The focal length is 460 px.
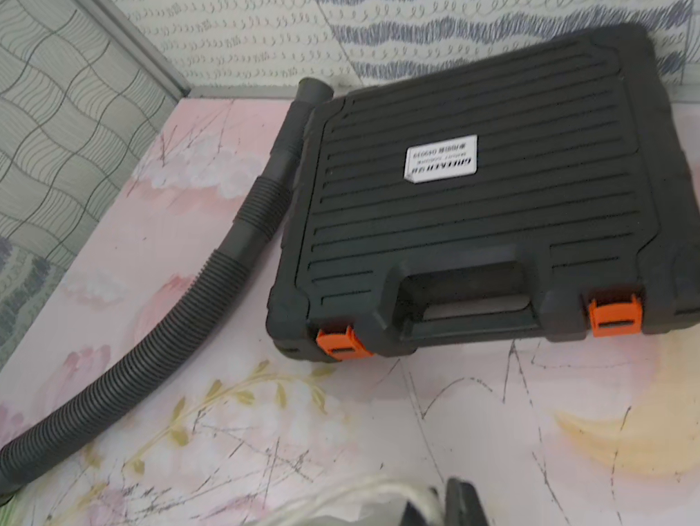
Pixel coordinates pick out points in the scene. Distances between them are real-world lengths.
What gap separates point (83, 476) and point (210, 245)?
26.5 centimetres

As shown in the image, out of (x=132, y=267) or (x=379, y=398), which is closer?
(x=379, y=398)

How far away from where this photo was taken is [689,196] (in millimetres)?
299

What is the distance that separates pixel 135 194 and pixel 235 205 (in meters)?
0.211

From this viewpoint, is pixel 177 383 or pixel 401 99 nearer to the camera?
pixel 401 99

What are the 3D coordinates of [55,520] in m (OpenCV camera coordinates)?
(-0.292, 0.245, 0.553)

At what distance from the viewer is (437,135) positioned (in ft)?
1.438

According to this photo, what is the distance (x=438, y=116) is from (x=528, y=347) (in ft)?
0.734

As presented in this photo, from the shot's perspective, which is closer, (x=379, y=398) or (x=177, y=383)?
(x=379, y=398)

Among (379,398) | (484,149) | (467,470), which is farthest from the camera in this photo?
(379,398)

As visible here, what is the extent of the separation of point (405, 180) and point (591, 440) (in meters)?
0.258

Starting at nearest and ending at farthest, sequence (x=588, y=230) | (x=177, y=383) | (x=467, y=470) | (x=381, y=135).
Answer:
(x=588, y=230) → (x=467, y=470) → (x=381, y=135) → (x=177, y=383)

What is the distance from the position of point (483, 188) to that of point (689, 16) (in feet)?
0.823

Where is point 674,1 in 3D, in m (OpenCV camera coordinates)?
(0.296, -0.223, 0.368)

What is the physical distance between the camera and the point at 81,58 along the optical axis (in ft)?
2.589

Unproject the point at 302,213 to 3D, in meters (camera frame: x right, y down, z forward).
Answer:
(-0.042, -0.047, 0.475)

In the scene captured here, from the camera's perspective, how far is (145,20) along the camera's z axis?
0.778 metres

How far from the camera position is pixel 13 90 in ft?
2.399

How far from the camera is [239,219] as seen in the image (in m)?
0.574

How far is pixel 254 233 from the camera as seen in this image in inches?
22.32

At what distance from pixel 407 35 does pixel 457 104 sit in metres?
0.161

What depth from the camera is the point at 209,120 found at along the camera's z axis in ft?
2.575

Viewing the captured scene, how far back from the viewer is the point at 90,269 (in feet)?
2.420
